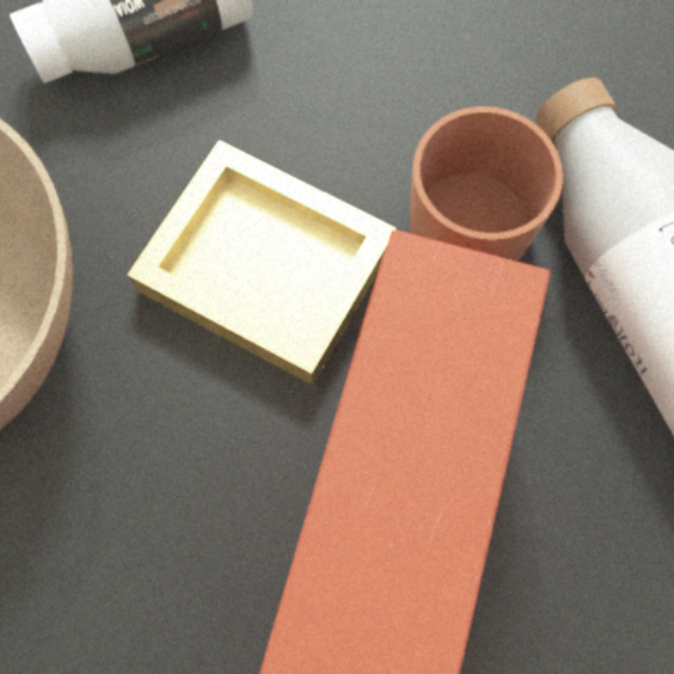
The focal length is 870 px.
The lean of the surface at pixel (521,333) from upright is 90°.
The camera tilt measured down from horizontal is 71°.
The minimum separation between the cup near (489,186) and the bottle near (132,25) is 0.11m.
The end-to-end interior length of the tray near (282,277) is 0.07m.
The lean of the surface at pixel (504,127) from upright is 2°.
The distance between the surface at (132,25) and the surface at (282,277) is 0.12m.
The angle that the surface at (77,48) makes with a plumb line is 23°.
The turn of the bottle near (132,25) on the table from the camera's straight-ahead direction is 63°.
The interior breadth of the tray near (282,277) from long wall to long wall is 0.05m.
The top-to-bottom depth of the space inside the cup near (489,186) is 0.04m.
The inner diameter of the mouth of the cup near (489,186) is 0.05m.
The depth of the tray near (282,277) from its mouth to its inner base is 0.01m.
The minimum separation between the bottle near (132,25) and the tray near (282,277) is 0.05m.
